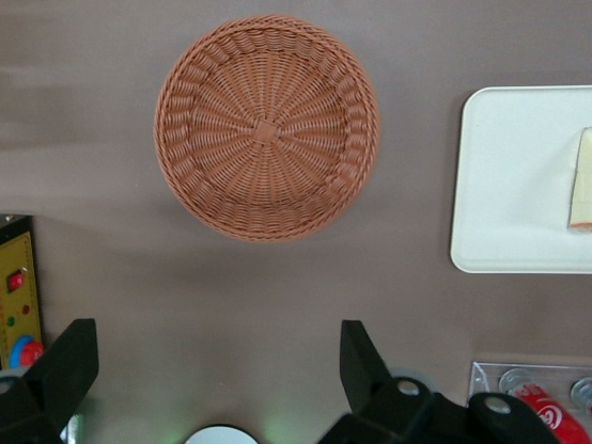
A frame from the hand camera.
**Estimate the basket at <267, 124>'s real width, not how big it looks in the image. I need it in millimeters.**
Around 288mm.

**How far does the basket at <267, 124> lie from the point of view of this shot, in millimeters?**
Around 576mm.

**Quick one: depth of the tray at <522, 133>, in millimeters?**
Around 565mm.

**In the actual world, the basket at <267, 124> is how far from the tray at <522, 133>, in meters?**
Around 0.349m.

